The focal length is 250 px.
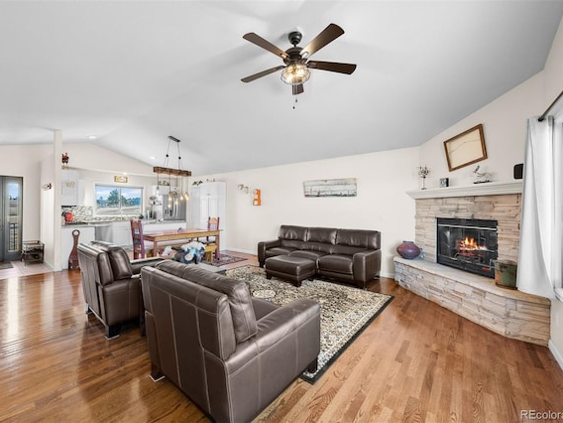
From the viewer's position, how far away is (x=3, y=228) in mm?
5457

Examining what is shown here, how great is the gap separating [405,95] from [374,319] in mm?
2897

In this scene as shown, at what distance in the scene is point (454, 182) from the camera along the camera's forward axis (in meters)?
3.93

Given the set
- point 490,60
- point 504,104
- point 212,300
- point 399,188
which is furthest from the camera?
point 399,188

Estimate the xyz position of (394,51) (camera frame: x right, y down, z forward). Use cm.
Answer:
(118, -169, 270)

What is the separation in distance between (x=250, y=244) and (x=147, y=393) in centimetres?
546

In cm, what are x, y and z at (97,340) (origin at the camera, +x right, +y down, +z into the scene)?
(-187, 130, 242)

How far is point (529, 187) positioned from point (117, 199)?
934 centimetres

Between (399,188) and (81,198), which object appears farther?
(81,198)

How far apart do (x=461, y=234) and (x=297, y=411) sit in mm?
3461

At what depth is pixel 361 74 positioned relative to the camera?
3135 mm

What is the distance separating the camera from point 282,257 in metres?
4.51

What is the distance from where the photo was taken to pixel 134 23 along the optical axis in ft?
7.34

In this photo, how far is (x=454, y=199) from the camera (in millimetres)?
3858

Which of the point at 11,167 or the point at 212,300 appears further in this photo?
the point at 11,167

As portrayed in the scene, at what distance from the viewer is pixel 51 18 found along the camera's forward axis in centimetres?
200

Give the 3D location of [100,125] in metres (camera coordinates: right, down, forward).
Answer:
(-3.88, -1.83, 5.11)

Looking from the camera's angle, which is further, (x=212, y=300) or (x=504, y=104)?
(x=504, y=104)

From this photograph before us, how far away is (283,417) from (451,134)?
428cm

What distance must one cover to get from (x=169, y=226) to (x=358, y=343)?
6610 mm

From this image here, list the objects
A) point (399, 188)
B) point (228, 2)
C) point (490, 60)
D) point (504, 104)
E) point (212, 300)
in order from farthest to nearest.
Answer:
point (399, 188)
point (504, 104)
point (490, 60)
point (228, 2)
point (212, 300)

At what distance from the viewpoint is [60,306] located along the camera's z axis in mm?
3214

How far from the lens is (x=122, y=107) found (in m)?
4.24
